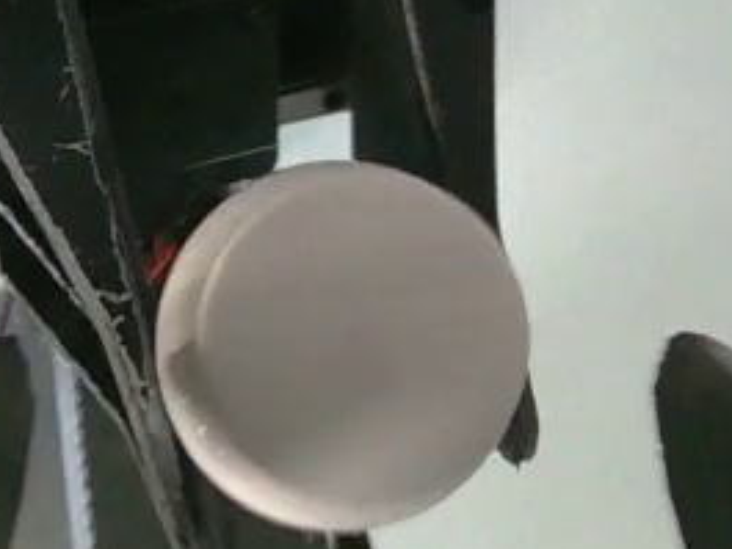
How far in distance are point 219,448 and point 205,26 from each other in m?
0.101

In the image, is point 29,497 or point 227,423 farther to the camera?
point 29,497

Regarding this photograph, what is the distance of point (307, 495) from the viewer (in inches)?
5.39

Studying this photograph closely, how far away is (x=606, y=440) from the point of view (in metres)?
0.459

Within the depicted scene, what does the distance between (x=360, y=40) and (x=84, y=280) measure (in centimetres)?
7.2

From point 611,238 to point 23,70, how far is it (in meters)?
0.353

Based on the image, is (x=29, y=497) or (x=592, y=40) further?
(x=29, y=497)

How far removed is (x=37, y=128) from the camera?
180mm

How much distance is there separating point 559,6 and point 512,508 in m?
0.239

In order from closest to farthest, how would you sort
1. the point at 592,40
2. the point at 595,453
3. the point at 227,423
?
the point at 227,423, the point at 595,453, the point at 592,40

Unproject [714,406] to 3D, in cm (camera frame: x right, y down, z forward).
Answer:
(3.7, 1.4, 12.9)

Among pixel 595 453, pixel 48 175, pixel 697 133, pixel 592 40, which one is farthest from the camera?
pixel 592 40

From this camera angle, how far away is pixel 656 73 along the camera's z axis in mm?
518

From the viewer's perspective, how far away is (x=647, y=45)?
52.5 centimetres

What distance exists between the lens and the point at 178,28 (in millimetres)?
210

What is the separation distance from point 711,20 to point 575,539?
0.231 meters

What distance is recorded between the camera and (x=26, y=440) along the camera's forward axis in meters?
0.145

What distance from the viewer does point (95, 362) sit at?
8.54 inches

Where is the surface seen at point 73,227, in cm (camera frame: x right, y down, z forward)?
(-4.6, -0.7, 18.4)

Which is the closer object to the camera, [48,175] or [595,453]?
[48,175]

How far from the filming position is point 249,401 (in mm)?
135

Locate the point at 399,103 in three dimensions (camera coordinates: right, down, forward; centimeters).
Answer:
(0.6, -3.0, 20.9)

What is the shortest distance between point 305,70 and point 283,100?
0.010m
